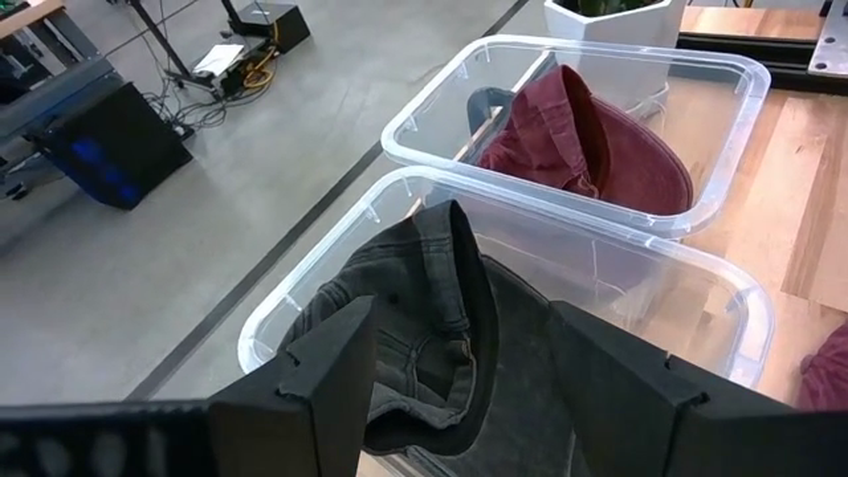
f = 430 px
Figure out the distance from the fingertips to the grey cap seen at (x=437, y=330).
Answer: around 22.0 cm
